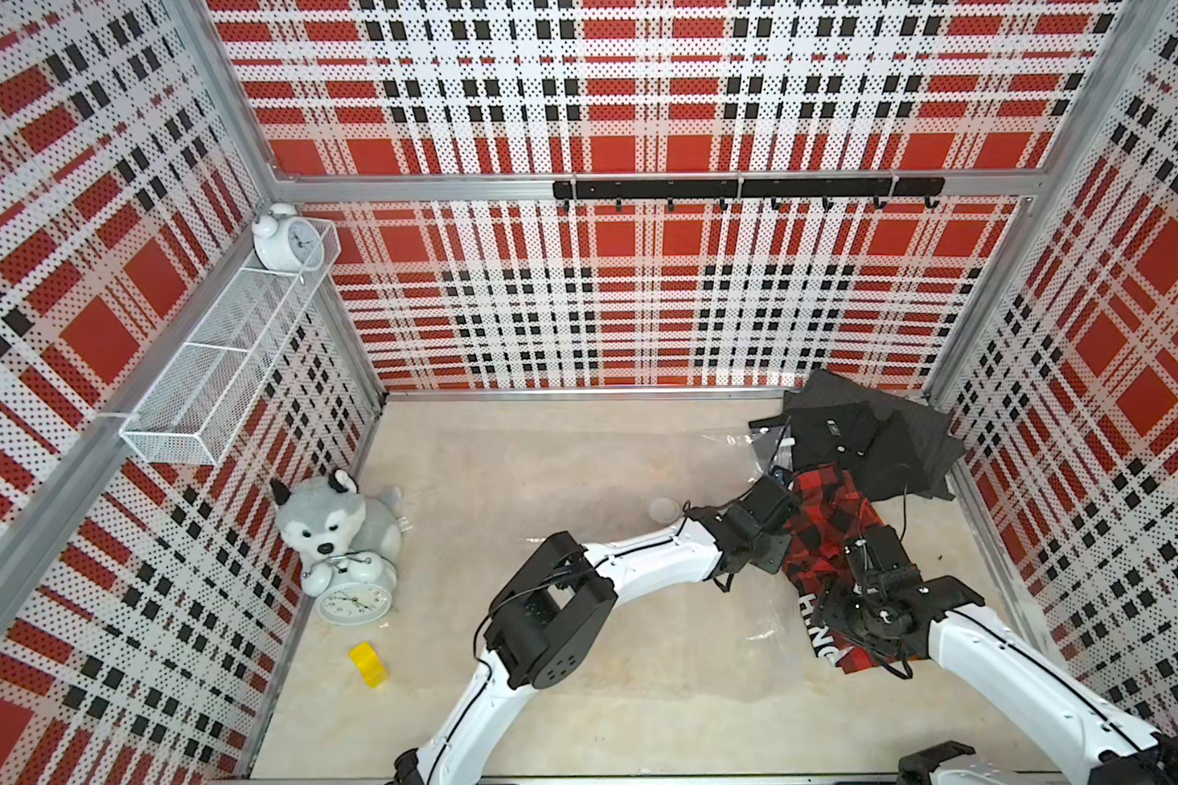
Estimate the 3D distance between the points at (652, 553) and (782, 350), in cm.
75.4
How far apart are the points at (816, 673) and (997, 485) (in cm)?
52.6
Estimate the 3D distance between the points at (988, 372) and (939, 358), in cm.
11.9
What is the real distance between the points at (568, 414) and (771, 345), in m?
0.443
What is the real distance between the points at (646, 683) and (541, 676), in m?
0.356
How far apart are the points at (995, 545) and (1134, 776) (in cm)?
72.8
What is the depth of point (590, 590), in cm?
54.1
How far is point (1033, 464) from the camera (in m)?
0.981
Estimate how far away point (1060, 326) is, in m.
0.922
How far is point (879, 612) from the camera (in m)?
0.641
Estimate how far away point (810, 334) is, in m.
1.201
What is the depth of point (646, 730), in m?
0.824
